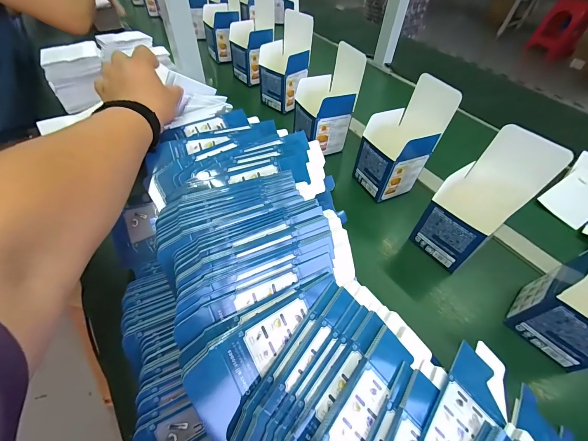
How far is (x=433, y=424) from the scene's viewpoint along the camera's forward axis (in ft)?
0.772

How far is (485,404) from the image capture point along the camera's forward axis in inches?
10.13

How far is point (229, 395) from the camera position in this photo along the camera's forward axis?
22.8 cm

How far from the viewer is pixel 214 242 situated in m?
0.272

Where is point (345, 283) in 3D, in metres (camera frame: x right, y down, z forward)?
(0.055, 0.067, 0.292)

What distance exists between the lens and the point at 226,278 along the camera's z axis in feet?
0.838

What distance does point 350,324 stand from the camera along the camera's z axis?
0.877ft

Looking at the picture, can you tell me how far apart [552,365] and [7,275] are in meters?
0.541

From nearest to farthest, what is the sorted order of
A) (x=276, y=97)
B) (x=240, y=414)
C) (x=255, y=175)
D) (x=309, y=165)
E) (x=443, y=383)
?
(x=240, y=414)
(x=443, y=383)
(x=255, y=175)
(x=309, y=165)
(x=276, y=97)

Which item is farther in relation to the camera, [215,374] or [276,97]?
[276,97]

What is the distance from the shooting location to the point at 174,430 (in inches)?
9.50

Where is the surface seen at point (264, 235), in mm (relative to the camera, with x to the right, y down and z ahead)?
(-31, 15, 282)

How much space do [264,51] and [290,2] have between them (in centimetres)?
58.0

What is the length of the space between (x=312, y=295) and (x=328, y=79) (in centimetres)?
44.3

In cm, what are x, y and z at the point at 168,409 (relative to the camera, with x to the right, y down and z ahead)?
(-11.2, 16.9, 24.4)

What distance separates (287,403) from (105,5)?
127.4 centimetres

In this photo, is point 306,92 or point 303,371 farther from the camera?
point 306,92

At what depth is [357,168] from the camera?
0.509m

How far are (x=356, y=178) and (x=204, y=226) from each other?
0.327 meters

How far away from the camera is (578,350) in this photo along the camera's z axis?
303 millimetres

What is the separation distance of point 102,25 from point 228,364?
122.6 centimetres

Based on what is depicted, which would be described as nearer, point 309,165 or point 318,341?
point 318,341

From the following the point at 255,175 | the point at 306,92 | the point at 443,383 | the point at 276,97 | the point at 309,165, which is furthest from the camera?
the point at 276,97
